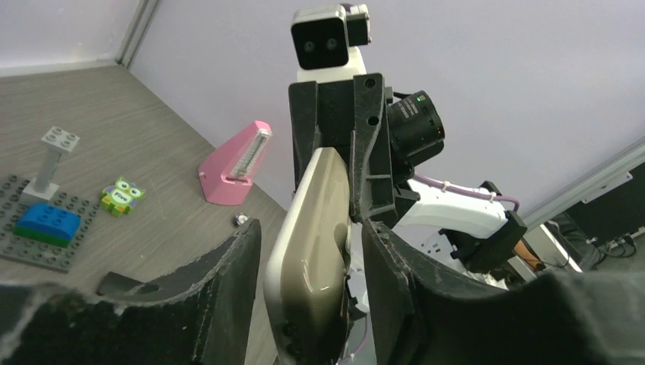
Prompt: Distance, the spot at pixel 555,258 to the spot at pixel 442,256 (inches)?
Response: About 20.8 in.

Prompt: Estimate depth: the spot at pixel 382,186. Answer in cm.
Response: About 23.8 cm.

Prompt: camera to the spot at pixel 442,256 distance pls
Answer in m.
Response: About 0.534 m.

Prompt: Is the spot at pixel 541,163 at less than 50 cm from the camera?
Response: No.

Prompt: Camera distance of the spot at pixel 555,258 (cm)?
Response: About 85.1 cm.

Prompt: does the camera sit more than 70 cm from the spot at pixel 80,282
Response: No.

